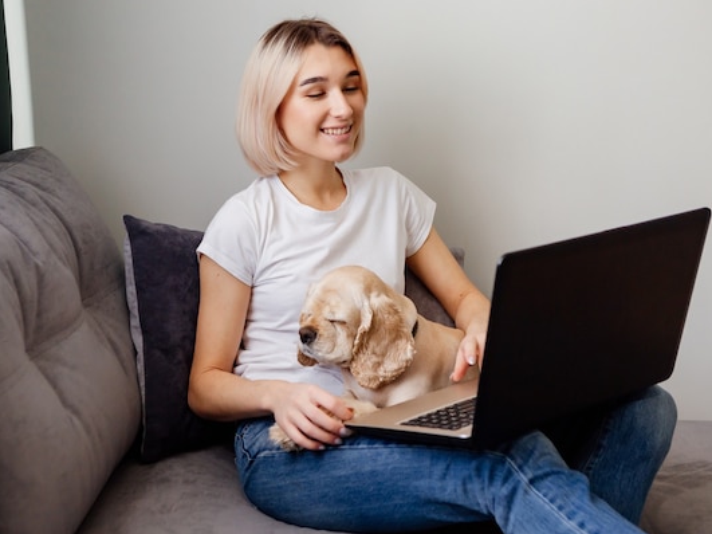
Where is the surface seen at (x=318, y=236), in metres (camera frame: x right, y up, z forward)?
(-0.07, 0.06, 1.74)

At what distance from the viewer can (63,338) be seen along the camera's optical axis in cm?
152

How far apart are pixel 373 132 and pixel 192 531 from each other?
114 centimetres

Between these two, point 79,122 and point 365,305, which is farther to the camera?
point 79,122

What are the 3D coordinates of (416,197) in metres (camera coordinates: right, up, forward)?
(0.12, 0.14, 1.91)

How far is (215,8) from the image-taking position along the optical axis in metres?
2.11

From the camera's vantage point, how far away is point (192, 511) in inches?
59.0

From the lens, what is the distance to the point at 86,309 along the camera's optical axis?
1672 mm

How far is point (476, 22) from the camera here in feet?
7.26

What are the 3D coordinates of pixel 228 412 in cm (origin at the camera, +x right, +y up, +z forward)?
(-22, -25, 161)

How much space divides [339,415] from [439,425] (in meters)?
0.17

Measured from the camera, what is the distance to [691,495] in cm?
172

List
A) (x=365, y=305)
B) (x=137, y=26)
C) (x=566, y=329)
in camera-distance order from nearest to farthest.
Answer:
(x=566, y=329), (x=365, y=305), (x=137, y=26)

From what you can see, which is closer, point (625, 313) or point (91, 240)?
point (625, 313)

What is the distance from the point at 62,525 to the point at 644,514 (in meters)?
1.02

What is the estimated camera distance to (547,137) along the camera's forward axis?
2.29 m

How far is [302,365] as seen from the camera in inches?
65.4

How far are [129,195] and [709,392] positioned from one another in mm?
1576

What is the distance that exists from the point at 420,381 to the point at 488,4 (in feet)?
3.48

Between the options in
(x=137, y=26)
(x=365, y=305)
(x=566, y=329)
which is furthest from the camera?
(x=137, y=26)

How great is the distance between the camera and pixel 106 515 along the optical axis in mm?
1482

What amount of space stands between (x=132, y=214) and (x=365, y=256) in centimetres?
70

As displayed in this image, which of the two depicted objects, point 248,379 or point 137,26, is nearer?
point 248,379
